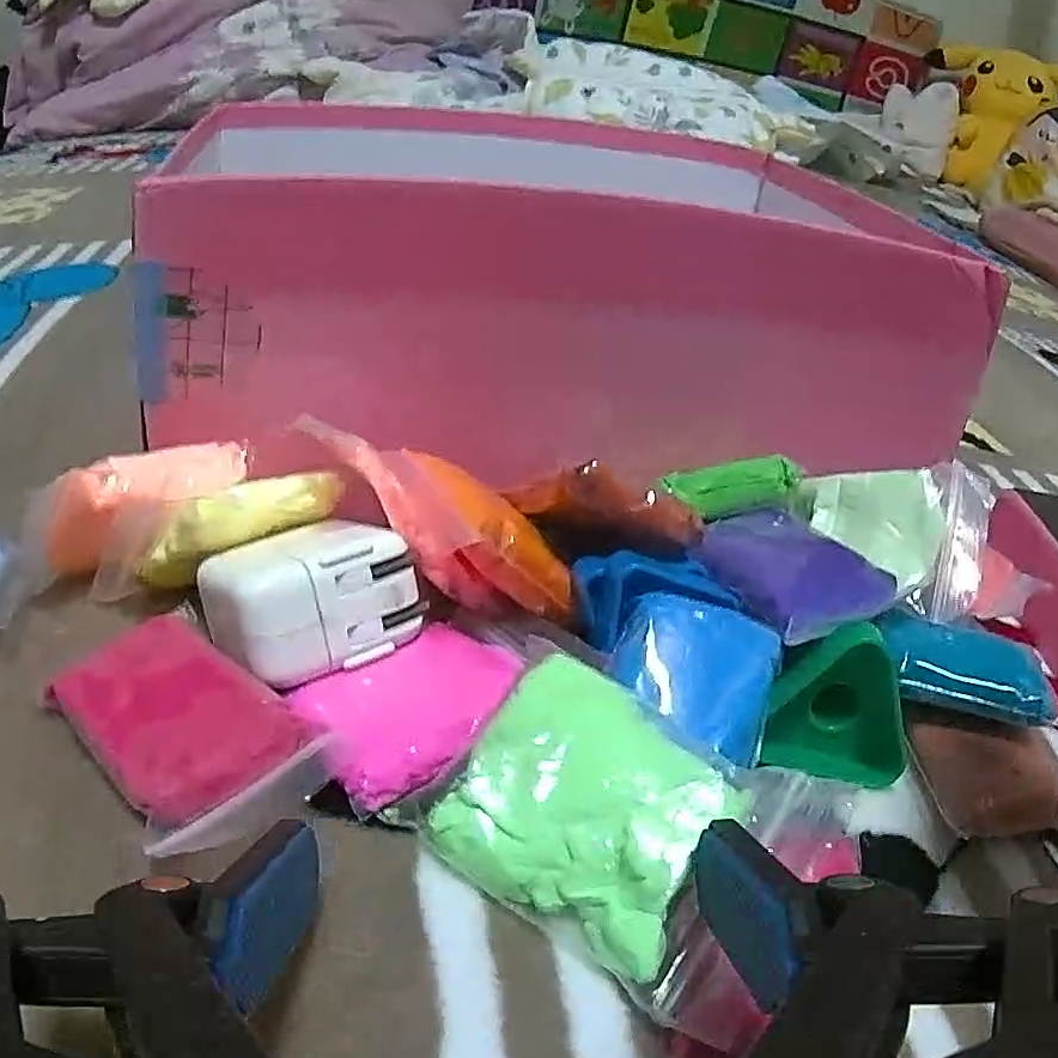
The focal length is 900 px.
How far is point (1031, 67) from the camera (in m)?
1.364
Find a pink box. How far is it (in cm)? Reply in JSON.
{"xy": [512, 297], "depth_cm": 22.6}
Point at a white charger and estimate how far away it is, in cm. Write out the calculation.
Pixel: (312, 600)
Endpoints: (209, 634), (413, 569)
Apparent size = sqrt((413 - 209)^2 + (634 - 569)^2) = 214 px
True size: about 5.0 cm
Distance from the camera = focal length * true size / apparent size = 900 * 5.0 / 214 = 21.0 cm
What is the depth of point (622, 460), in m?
0.263
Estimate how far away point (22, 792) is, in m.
0.166
